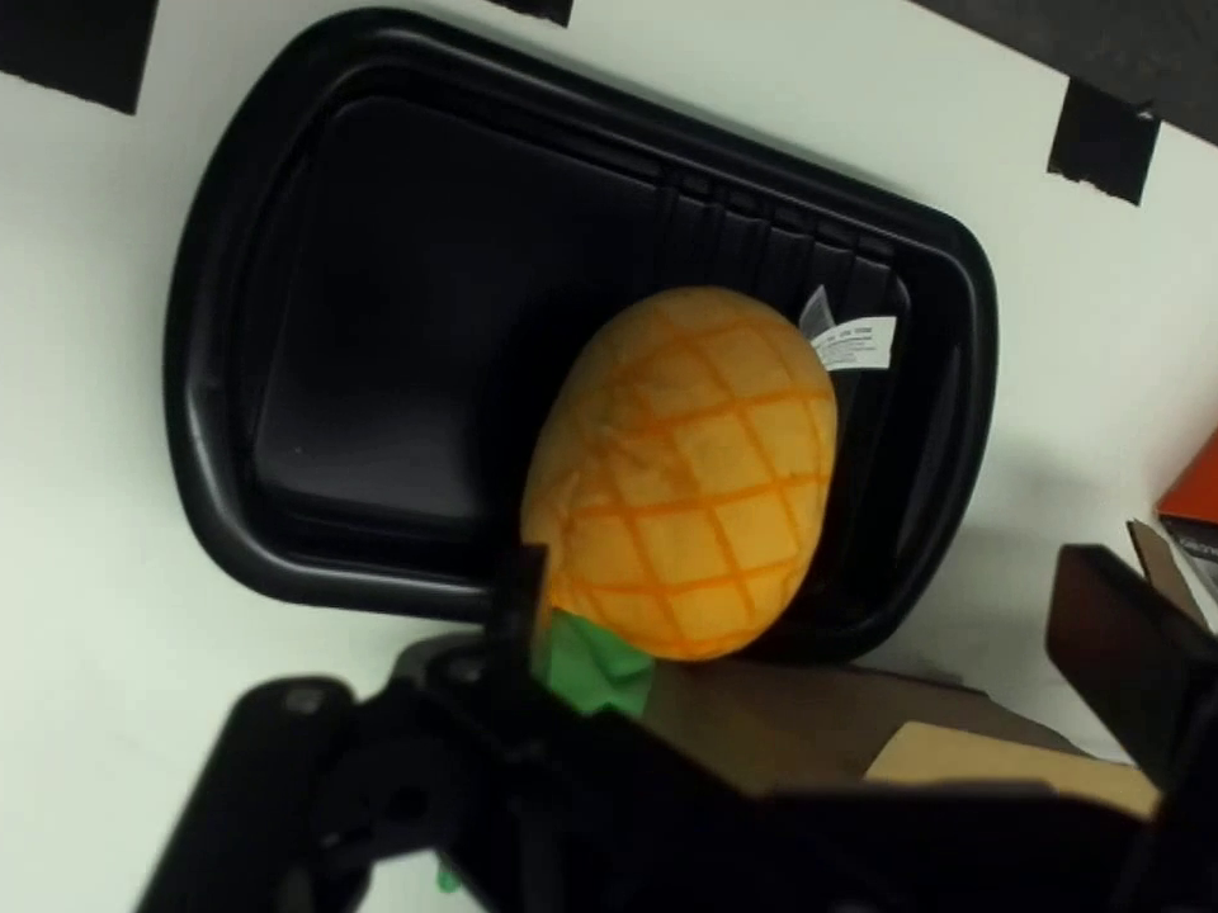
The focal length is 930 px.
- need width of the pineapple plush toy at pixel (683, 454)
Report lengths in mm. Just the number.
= 76
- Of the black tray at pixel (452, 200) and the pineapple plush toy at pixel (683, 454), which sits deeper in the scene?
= black tray
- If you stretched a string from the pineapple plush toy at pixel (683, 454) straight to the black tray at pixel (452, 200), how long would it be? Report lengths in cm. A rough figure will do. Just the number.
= 11
